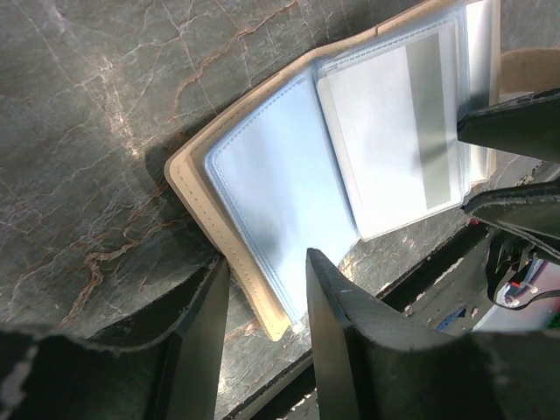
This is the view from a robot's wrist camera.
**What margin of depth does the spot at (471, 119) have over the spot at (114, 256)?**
4.0 centimetres

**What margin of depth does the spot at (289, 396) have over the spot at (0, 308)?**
11.9 centimetres

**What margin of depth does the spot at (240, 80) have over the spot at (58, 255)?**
2.1 centimetres

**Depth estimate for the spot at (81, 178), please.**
10.8 centimetres

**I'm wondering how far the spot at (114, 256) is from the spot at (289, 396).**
15.2 centimetres

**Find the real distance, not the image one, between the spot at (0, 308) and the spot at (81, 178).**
4.3 centimetres

